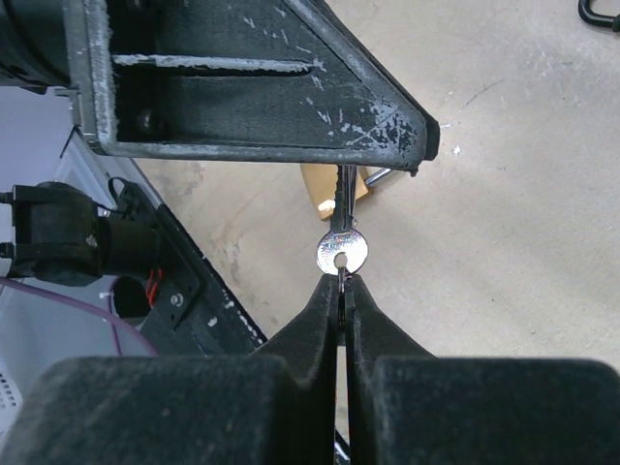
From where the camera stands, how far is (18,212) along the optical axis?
378 mm

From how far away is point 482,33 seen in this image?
0.971 feet

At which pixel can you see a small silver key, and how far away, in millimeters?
(342, 250), 145 millimeters

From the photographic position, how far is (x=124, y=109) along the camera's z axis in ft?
0.366

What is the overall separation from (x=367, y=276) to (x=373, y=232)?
36 millimetres

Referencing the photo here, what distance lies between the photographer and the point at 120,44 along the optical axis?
0.356 feet

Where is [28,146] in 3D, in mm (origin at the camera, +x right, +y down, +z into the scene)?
(-409, -125, 649)

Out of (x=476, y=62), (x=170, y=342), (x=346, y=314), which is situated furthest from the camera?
(x=170, y=342)

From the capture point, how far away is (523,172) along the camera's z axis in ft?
0.879

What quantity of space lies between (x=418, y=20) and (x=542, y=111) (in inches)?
5.07

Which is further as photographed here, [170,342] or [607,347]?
[170,342]

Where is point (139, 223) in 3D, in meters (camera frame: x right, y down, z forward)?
(-0.186, -0.010, 0.478)

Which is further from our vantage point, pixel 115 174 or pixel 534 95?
pixel 115 174

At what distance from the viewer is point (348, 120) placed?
0.106 m

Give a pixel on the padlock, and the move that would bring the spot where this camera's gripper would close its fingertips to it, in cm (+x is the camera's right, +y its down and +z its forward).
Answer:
(318, 190), offset (-0.4, -5.2, 20.2)

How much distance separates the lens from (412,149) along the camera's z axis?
10.3 centimetres

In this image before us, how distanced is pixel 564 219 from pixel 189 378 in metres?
0.275

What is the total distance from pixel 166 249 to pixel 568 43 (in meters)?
0.420

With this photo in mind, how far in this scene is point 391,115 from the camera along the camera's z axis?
0.103 metres
